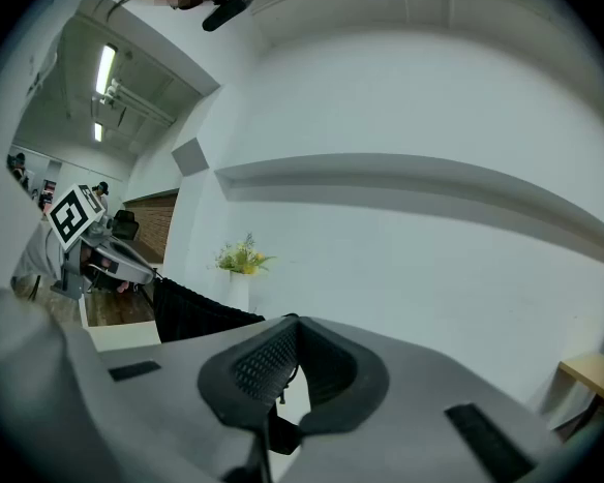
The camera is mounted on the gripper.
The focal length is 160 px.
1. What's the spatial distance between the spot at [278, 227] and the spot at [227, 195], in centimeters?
47.5 cm.
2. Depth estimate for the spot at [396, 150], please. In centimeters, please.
43.2 cm.
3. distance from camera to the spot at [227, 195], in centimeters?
94.9 cm.
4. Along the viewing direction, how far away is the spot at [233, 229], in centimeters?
90.9 cm.
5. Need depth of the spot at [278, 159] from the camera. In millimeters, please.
632 mm.
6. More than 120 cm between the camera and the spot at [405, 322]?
No.
